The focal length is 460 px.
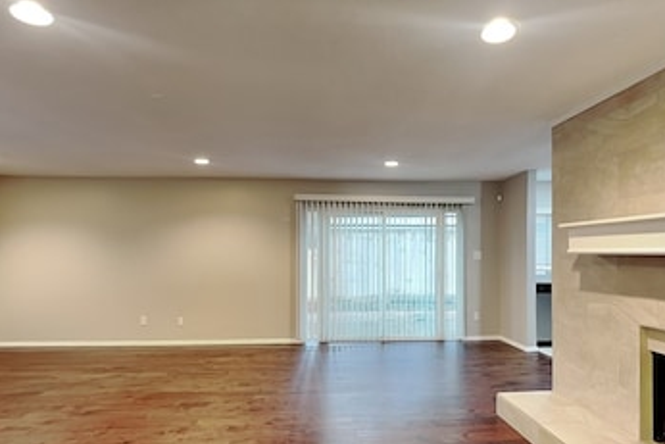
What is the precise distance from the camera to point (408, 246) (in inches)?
262

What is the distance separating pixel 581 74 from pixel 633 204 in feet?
2.78

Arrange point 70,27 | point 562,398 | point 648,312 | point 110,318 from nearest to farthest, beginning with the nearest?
point 70,27 → point 648,312 → point 562,398 → point 110,318

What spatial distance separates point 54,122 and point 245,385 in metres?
2.83

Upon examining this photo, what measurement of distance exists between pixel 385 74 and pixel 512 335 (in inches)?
194

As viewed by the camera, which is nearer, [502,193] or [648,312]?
[648,312]

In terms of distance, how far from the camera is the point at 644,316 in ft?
8.60

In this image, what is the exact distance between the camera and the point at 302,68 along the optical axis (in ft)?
8.60

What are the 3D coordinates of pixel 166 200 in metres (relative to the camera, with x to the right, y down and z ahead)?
(-2.33, -0.26, 6.49)

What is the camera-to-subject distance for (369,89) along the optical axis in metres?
2.96

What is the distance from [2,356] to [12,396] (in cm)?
200

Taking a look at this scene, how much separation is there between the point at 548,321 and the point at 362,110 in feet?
16.3

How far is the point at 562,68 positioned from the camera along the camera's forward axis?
2625 mm

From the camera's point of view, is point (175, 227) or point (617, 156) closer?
point (617, 156)

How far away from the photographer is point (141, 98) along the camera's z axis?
3172 mm

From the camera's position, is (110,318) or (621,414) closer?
(621,414)

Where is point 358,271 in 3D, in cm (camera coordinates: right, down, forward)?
(38, 75, 657)

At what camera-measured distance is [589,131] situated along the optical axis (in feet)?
10.6

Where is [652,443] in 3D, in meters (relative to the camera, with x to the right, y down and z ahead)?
(1.89, 1.31, 2.59)

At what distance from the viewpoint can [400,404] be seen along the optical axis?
3807 mm

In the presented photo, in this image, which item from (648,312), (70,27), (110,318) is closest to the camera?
(70,27)

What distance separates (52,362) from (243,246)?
2.70 meters

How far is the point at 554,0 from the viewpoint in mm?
1928
